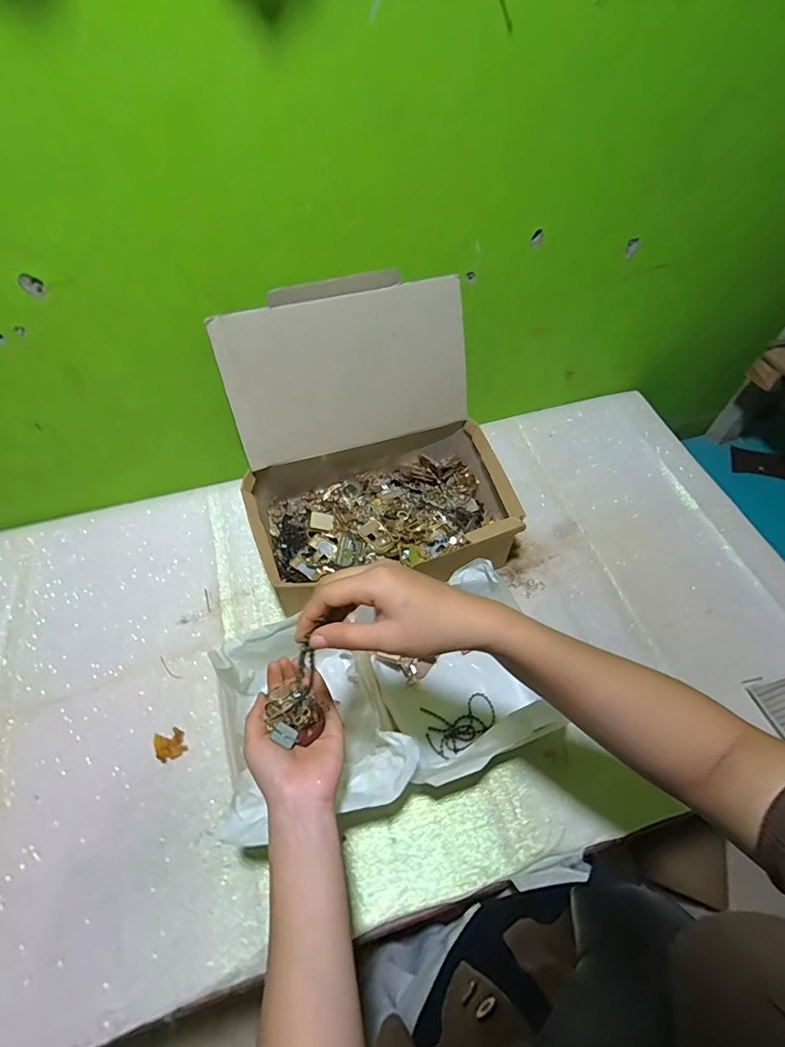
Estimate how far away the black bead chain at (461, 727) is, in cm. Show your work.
Endpoints: (424, 736), (496, 716)
Physical size ≈ 8.7 cm
Apparent size = √((496 - 424)² + (736 - 716)²) = 75 px
Focal length ≈ 470 px
Depth = focal length · physical size / apparent size = 470 · 8.7 / 75 = 54.5 cm
